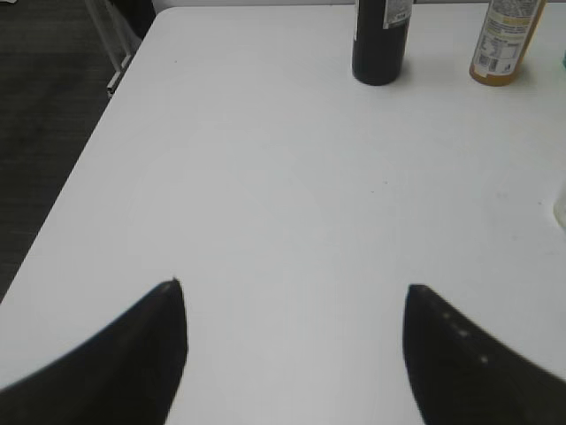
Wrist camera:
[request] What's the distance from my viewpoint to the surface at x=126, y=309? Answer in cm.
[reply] 36.5 cm
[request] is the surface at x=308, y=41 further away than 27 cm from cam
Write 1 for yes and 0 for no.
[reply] 1
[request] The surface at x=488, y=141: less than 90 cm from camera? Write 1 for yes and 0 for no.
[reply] 1
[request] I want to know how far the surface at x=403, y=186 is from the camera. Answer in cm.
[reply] 42.4 cm
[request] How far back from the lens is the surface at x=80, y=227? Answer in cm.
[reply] 42.4 cm
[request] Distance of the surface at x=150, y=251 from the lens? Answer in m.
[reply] 0.400 m
